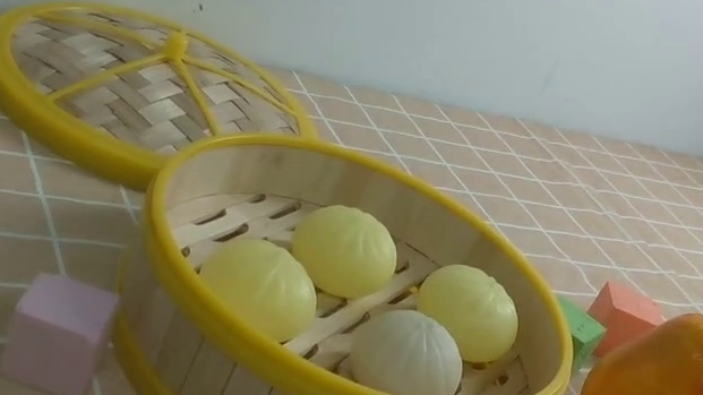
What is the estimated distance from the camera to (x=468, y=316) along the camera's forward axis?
509mm

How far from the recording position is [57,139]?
1.916ft

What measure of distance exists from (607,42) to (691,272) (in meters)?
0.26

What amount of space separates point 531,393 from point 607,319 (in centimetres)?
16.0

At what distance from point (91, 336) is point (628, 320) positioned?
0.35m

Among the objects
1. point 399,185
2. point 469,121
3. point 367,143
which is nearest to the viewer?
point 399,185

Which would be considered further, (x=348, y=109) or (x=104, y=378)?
(x=348, y=109)

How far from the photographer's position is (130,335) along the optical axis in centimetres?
44.9

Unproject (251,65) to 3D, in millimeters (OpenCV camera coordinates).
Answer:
(-75, -99, 772)

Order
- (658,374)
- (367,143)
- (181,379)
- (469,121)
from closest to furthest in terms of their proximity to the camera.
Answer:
1. (181,379)
2. (658,374)
3. (367,143)
4. (469,121)

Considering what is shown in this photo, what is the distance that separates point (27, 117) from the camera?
0.59 meters

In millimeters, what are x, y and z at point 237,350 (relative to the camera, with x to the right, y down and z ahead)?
(-46, 61, 404)

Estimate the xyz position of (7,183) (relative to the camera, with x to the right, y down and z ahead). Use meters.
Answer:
(-0.184, -0.007, 0.542)

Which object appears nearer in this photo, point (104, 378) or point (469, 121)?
point (104, 378)

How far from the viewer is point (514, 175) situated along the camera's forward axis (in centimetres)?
85.5

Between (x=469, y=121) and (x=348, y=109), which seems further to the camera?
(x=469, y=121)

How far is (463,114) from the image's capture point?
94.2 centimetres

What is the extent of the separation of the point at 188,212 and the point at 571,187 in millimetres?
454

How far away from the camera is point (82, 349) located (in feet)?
1.34

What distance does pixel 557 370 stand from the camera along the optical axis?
48.8 centimetres

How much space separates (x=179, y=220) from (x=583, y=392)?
23.1 cm

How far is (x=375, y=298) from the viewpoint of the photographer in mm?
539

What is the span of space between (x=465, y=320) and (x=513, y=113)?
50.8cm
